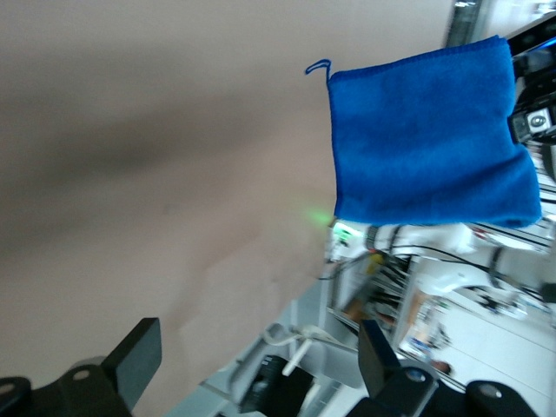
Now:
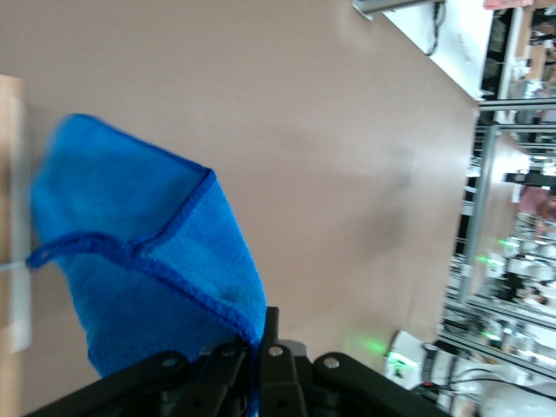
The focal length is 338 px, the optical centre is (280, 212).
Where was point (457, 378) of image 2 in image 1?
[399, 243]
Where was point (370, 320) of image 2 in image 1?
[300, 193]
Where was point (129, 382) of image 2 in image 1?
on the gripper
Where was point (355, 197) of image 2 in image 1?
[246, 40]
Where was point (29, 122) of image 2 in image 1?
out of view
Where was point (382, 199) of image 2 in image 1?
[299, 43]
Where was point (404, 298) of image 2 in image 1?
hidden
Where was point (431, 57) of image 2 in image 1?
out of view
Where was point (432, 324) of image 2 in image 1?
hidden
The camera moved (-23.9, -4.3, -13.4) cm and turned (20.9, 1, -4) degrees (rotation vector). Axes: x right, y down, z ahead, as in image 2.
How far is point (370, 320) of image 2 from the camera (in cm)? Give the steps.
Same point in image 1: (300, 193)
Lens distortion: small
Corrected for the turn = (300, 193) rotated by (-20.9, -1, 4) degrees = (292, 321)
Parallax in x = 292 − 370 = -78 px
Pixels from centre = 292 − 280 = 12 px
Depth = (focal length × move right − pixels from centre × move ahead) ÷ parallax = (338 × (-23.9) − 12 × (-13.4)) ÷ (-78) = (-8078.2 − (-160.8)) ÷ (-78) = -7917.4 ÷ (-78) = 101.5 cm
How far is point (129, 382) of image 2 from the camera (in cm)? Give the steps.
Same point in image 1: it moves with the camera, so can't triangulate
Depth by eye ≈ 9.9 cm
